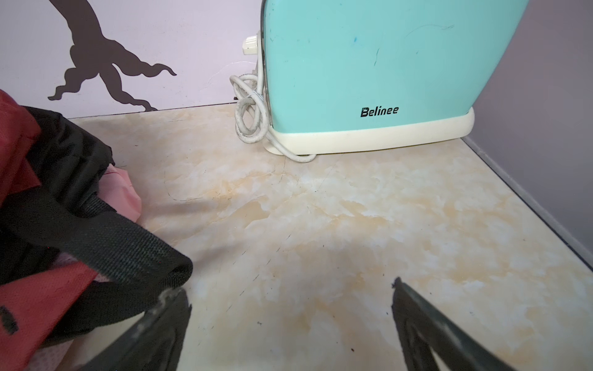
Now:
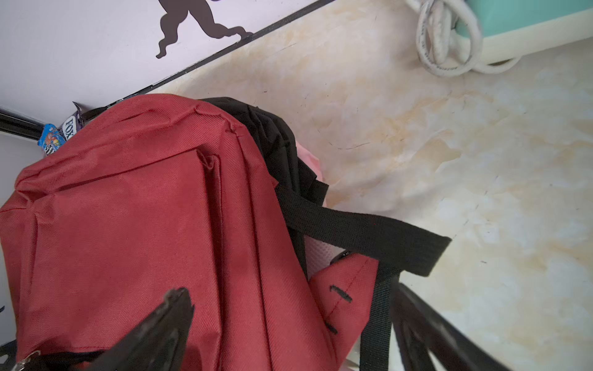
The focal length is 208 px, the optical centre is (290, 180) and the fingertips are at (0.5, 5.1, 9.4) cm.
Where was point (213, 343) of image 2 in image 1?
out of view
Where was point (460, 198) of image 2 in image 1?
[257, 253]
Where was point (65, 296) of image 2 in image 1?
out of view
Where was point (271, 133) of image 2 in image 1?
[68, 141]
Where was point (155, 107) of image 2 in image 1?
out of view
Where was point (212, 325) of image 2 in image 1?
out of view
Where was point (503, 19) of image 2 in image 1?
[298, 125]
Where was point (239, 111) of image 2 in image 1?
[45, 116]
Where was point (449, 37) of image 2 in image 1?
[266, 128]
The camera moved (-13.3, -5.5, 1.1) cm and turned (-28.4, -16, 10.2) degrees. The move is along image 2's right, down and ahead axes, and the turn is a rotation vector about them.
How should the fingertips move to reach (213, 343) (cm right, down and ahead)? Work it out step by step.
Match in image 1: out of view, so can't triangulate
Depth by eye ≈ 14.3 cm
Right of the camera ≈ -5.3 cm
Down from the camera ≈ 10.5 cm
Offset = (right, down, depth) - fingertips = (-5.3, 10.5, 14.3) - (0.5, 5.1, 9.4) = (-5.8, 5.4, 4.9) cm
Would closing now pinch that exact spot? no
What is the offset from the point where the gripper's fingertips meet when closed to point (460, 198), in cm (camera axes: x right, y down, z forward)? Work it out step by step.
Match in image 1: (257, 253)
Lens distortion: small
With the camera's turn undone = (257, 253) rotated by (28.4, 16, -10.2) degrees = (320, 146)
Disparity in x = 320 - 460 = -140 px
Pixels from centre = 320 - 290 = 30 px
Depth = (focal length · move right - pixels from centre · move ahead) / disparity = (208 · (-13.3) - 30 · 1.1) / (-140) = (-2766.4 - 33) / (-140) = -2799.4 / (-140) = 20.0 cm
Right of the camera = (x - centre x) · depth / focal length = (460 - 290) · 20.0 / 208 = 16.3 cm
Down from the camera = (y - centre y) · depth / focal length = (198 - 180) · 20.0 / 208 = 1.7 cm
Offset = (right, down, depth) - fingertips = (16.3, 1.7, 20.0) - (0.5, 5.1, 9.4) = (15.8, -3.4, 10.6) cm
Would closing now pinch that exact spot? no
